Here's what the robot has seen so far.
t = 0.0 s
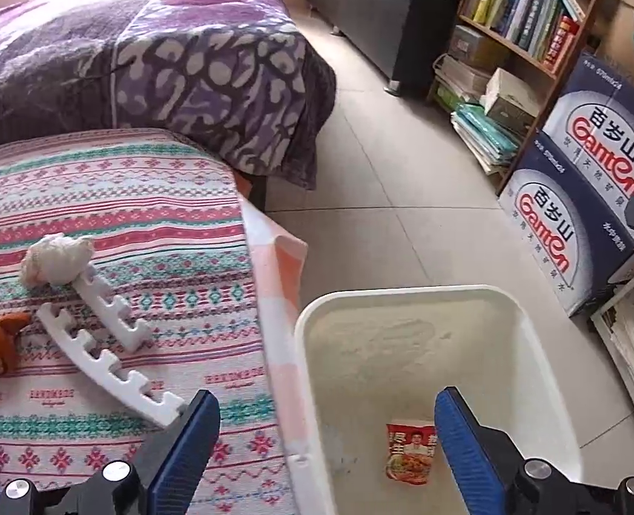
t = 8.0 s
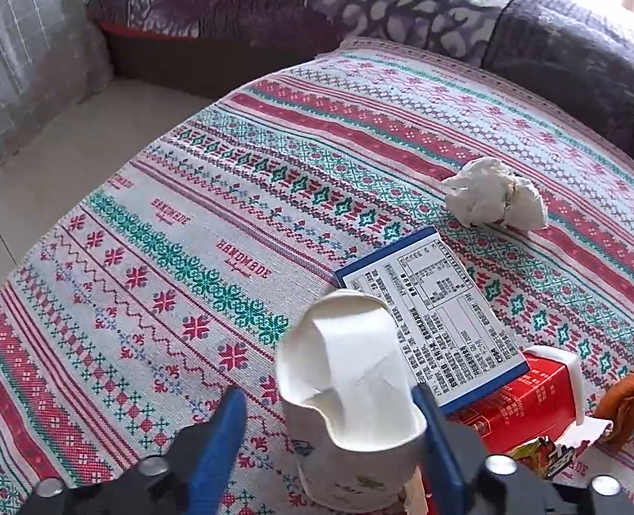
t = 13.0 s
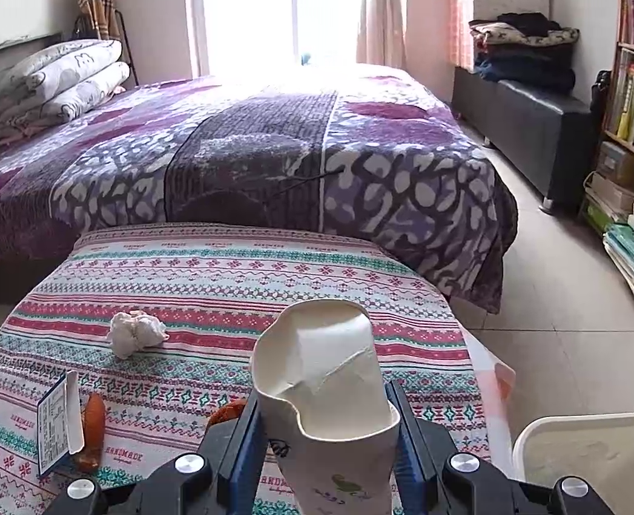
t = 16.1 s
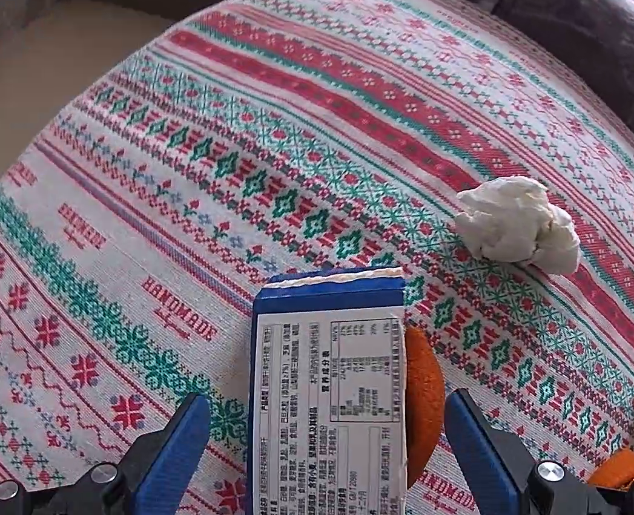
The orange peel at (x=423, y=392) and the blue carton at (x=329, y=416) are 4 centimetres apart.
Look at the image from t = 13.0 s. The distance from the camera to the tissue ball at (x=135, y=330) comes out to 34 centimetres.
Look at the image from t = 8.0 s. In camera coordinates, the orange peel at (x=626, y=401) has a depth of 13 centimetres.
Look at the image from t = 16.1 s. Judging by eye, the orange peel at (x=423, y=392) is 13 centimetres from the camera.
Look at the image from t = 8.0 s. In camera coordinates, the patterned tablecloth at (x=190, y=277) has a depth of 21 centimetres.
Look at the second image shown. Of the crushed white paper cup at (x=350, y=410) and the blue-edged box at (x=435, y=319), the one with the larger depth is the blue-edged box.
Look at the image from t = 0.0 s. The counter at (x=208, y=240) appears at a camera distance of 31 centimetres.
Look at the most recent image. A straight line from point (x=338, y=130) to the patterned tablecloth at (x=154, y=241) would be 11 centimetres long.
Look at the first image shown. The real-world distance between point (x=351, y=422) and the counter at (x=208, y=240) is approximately 28 centimetres.
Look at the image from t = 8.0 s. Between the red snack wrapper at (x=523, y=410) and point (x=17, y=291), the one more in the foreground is the red snack wrapper at (x=523, y=410).
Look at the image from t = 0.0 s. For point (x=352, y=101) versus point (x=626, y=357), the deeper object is point (x=352, y=101).
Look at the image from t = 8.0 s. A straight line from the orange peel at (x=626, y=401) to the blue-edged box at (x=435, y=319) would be 12 centimetres long.
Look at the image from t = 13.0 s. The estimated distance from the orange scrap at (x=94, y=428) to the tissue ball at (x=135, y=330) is 11 centimetres.
